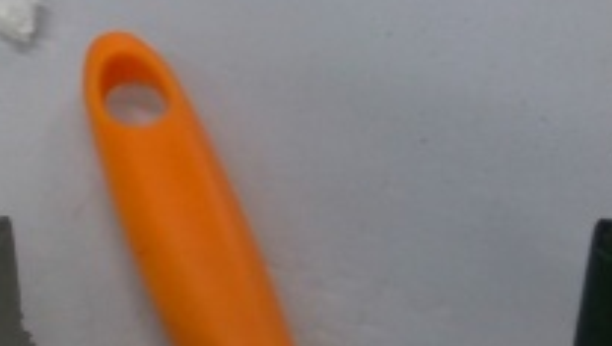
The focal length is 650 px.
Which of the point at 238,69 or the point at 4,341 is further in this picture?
the point at 238,69

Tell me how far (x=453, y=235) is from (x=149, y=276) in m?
0.068

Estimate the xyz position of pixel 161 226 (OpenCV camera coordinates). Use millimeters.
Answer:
(-30, 11, 128)

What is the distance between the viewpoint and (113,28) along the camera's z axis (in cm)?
17.9

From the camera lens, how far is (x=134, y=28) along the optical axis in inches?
7.08

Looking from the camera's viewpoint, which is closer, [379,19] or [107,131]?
[107,131]

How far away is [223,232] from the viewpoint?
0.416ft

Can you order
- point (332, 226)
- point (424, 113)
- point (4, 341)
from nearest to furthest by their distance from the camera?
point (4, 341) → point (332, 226) → point (424, 113)

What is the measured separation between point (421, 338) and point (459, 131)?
0.185 feet

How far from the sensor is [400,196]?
15.2cm

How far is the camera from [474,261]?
0.471 ft

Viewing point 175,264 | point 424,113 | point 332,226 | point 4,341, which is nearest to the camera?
point 4,341

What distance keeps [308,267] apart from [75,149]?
0.212 ft

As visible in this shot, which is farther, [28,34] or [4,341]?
[28,34]

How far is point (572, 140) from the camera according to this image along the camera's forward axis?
0.542 feet

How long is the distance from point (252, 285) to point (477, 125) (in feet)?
0.252

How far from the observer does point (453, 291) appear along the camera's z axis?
139 millimetres

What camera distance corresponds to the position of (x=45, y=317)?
0.128 m

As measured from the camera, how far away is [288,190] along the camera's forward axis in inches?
5.95

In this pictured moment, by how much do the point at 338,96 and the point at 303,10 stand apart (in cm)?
3.4

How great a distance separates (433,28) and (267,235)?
0.268ft

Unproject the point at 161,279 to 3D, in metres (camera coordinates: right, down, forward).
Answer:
(-0.029, 0.021, 0.125)

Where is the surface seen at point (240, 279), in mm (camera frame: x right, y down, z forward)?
(-13, 20, 121)
